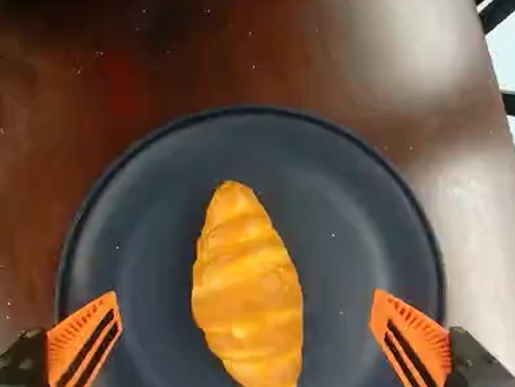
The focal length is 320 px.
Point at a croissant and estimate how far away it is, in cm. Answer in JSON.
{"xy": [248, 296], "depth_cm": 18.0}
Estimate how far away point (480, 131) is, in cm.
24.4
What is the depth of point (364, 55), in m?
0.242
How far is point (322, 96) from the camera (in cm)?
23.9
